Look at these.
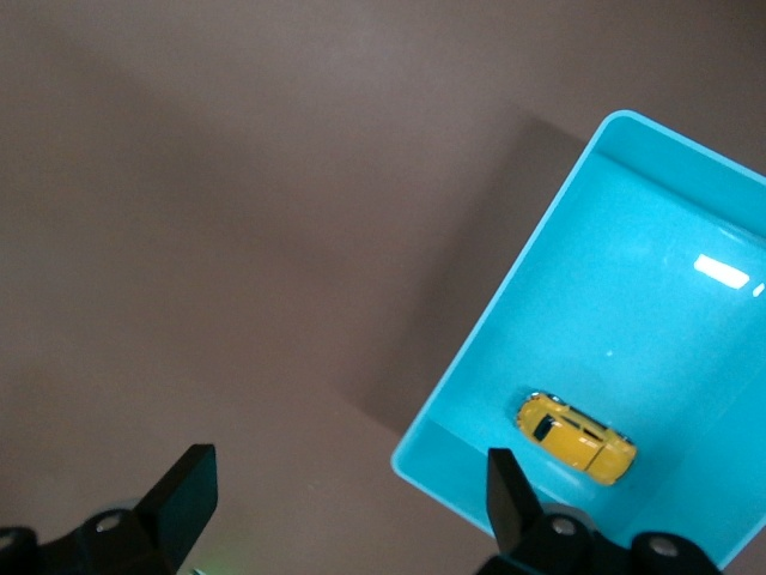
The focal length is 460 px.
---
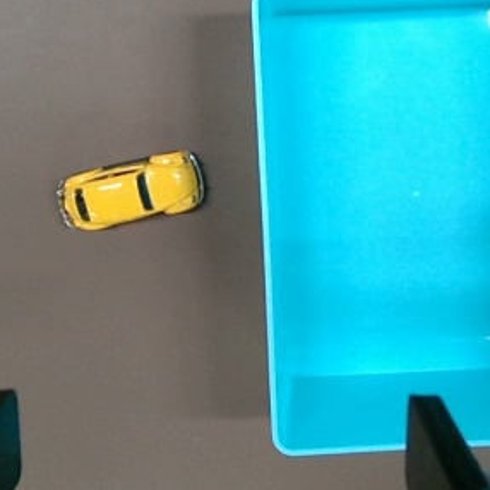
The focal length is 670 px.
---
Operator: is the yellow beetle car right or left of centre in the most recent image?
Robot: left
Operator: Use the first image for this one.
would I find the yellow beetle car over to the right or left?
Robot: right
